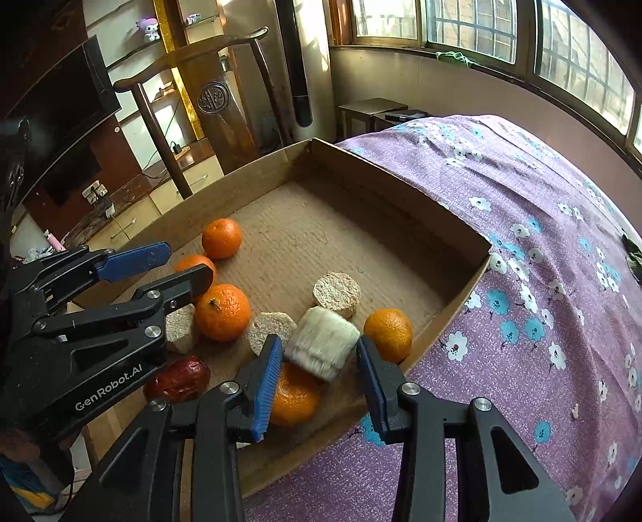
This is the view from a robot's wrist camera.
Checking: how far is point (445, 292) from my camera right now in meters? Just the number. 0.163
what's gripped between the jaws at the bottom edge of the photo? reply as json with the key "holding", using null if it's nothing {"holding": null}
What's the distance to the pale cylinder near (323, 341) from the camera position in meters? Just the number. 0.118
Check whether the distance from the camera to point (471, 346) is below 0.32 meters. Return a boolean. true
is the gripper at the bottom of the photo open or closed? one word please open
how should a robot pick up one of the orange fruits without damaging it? close the jaws gently around its middle so the skin doesn't get squashed.
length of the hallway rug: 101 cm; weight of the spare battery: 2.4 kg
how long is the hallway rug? it's 101 cm long
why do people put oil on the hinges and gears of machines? oil cuts down friction so the parts move smoothly and wear out more slowly.
